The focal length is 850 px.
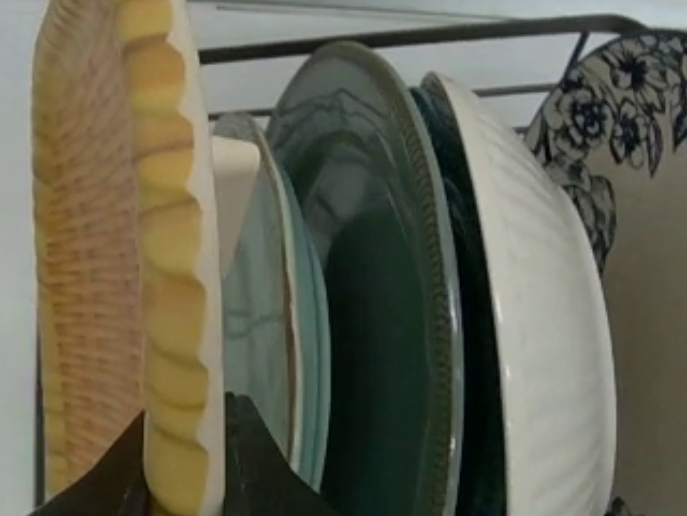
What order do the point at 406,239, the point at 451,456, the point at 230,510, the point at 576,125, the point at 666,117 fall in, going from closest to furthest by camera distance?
the point at 230,510 < the point at 451,456 < the point at 406,239 < the point at 666,117 < the point at 576,125

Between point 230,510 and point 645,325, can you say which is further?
point 645,325

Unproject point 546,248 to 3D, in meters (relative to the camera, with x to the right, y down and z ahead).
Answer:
(0.053, -0.002, 0.232)

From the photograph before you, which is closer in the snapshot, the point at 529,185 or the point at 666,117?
the point at 529,185

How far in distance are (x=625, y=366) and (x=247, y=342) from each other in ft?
0.470

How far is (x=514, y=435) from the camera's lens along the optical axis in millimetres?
207

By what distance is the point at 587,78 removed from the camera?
1.071 ft

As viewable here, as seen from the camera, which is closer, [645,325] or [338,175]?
[338,175]

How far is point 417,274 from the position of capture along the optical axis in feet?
0.715

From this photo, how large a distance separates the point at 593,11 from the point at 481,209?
319 millimetres

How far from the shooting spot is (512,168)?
0.785ft

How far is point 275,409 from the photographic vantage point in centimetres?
23.0

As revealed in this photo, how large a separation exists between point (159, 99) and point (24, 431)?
342mm

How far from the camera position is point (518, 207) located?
23.0 cm

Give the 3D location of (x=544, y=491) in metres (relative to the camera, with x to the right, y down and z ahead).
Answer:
(0.049, 0.058, 0.216)

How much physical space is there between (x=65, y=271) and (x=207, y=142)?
0.452 feet

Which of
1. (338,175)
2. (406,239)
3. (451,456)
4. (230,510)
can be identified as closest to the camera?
(230,510)

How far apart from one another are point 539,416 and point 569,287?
0.040 metres

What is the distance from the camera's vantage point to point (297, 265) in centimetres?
23.5

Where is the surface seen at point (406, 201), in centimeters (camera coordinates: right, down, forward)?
(1.6, -1.5, 22.7)

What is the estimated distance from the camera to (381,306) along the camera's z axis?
235 millimetres

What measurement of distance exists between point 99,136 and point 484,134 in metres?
0.107

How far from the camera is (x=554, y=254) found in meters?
0.235
